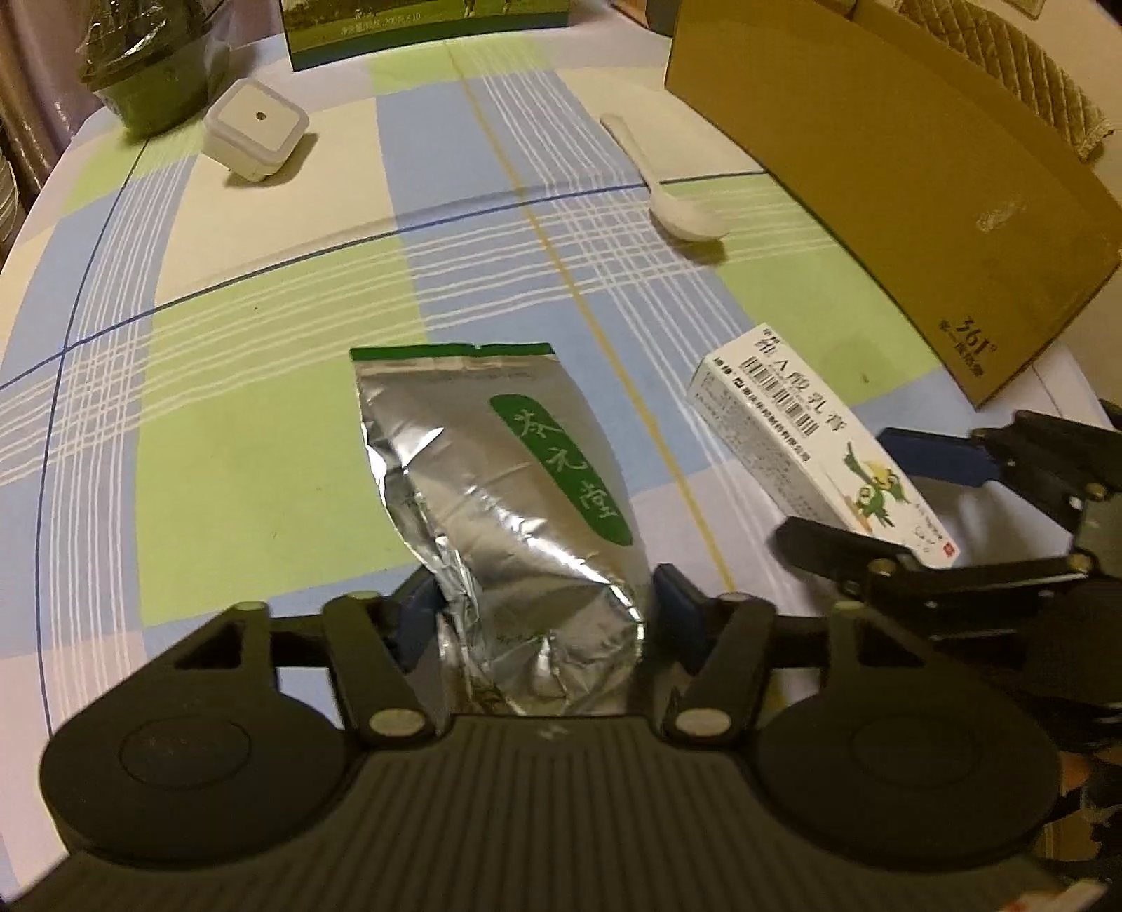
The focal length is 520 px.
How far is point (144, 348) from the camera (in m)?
0.20
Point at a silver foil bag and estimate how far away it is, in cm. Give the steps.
Location: (496, 473)
Endpoints: (414, 552), (625, 490)
Apparent span = √((625 − 414)² + (552 − 490)²) = 220 px
Actual span ≈ 6.1 cm
Distance = focal length × actual span ÷ apparent span = 520 × 6.1 ÷ 220 = 14.4 cm
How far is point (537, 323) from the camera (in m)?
0.22
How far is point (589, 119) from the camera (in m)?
0.31
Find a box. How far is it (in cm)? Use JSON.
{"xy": [808, 451], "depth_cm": 17.0}
